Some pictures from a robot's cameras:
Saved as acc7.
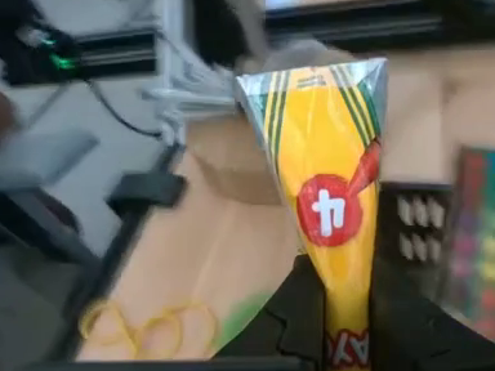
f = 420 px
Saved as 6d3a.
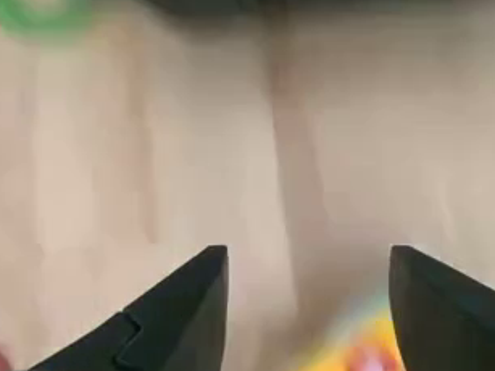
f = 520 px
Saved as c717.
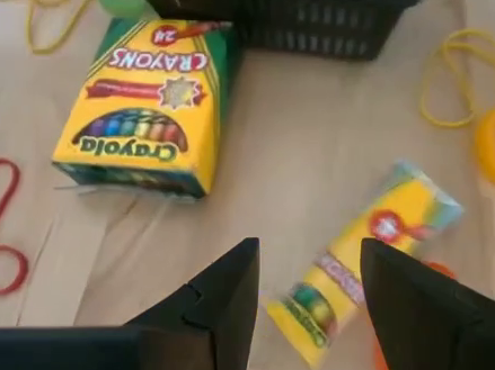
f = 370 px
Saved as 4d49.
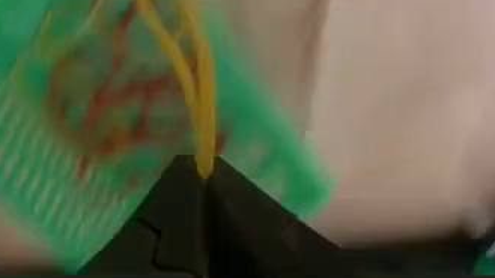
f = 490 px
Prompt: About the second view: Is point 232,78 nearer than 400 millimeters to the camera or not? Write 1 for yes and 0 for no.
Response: 1

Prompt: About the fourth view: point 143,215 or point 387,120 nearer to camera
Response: Should be point 143,215.

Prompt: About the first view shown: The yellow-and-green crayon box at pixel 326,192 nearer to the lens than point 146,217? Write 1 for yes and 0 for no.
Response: 1

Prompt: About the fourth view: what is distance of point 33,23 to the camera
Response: Looks like 181 millimeters.

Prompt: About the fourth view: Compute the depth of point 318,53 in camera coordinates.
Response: It's roughly 235 millimeters from the lens.

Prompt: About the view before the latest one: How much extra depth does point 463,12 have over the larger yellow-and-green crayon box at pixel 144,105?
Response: By about 34 millimeters.

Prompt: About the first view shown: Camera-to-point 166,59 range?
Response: Depth: 320 millimeters.

